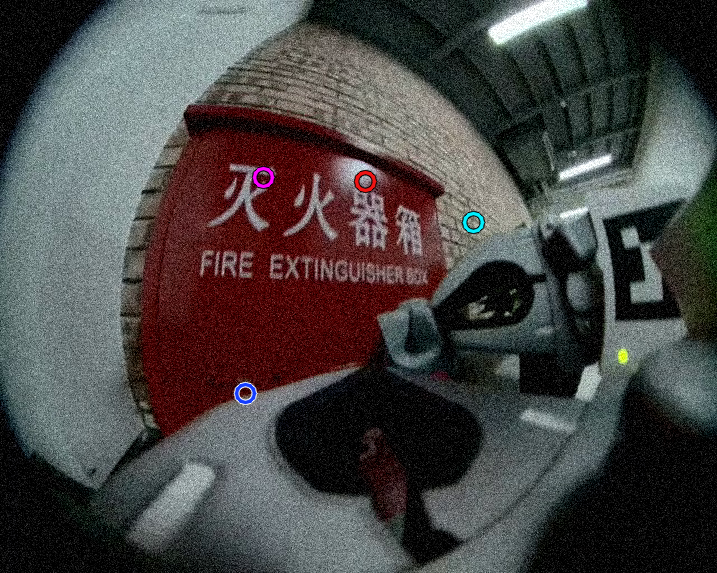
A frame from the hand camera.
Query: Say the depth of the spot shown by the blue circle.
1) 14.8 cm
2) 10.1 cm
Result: 2
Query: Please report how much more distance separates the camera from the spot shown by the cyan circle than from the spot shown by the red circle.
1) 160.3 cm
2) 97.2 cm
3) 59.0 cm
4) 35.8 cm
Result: 3
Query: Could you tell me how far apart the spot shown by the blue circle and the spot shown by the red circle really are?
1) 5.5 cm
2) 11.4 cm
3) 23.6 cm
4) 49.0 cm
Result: 3
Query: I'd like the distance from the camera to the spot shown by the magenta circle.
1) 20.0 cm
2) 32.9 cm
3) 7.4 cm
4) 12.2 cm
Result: 4
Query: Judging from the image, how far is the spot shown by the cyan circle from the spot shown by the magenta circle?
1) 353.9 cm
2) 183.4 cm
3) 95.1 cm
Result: 3
